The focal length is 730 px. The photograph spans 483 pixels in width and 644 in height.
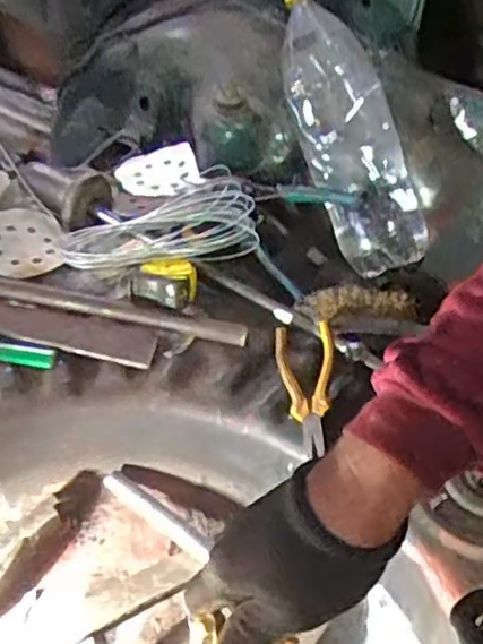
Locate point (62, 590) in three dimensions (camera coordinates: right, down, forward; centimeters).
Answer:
(-18.7, 28.1, 74.2)

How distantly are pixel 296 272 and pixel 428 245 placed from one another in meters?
0.157

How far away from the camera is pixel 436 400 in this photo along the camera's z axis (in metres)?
0.378

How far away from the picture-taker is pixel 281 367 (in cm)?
76.6

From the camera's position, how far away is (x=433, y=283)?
0.889 metres

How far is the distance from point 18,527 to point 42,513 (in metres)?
0.029

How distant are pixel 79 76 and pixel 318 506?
2.980ft

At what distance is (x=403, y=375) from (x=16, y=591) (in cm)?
53.0

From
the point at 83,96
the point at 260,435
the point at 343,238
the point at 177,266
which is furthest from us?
the point at 83,96

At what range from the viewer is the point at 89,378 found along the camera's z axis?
76.8cm

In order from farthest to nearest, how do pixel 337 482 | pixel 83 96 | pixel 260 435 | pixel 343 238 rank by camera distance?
pixel 83 96, pixel 343 238, pixel 260 435, pixel 337 482

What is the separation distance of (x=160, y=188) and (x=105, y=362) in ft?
0.906

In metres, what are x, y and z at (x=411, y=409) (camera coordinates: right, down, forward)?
(0.088, 0.046, 0.388)

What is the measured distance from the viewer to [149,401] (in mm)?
764

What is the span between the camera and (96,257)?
0.835 meters

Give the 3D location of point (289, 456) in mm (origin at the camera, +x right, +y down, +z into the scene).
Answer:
(49, 138, 750)

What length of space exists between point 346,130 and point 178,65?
272 mm

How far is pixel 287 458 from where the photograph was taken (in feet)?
2.469

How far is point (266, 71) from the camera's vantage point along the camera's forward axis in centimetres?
90.5

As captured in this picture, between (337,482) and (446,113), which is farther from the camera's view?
(446,113)

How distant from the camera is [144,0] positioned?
106.6 cm

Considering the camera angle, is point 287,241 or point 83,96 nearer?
point 287,241
